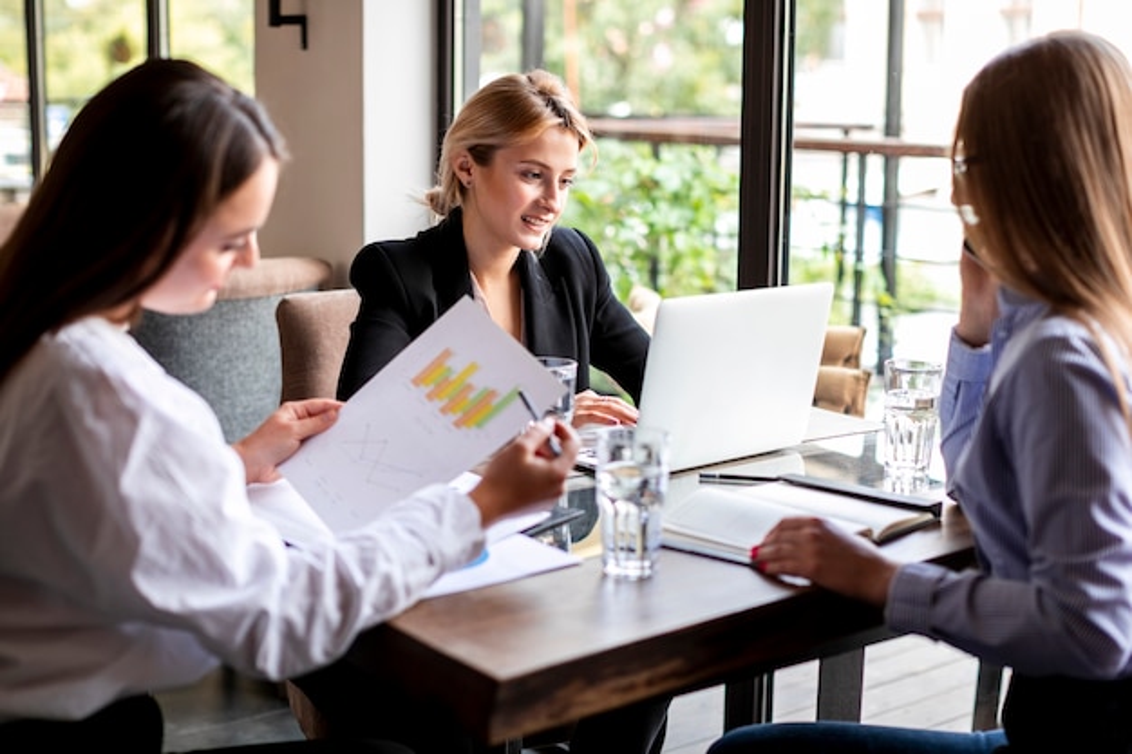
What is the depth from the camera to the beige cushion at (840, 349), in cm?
278.7
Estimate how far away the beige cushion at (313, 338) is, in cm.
274.2
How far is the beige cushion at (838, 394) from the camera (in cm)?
274.2
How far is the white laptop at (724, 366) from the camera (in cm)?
192.9
